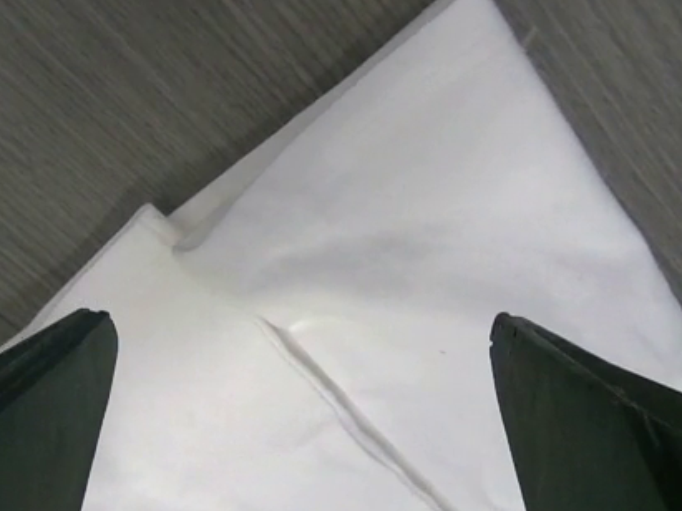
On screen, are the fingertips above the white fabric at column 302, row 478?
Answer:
yes
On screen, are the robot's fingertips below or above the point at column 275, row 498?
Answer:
above
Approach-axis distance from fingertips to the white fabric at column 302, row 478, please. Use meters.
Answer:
0.016 m
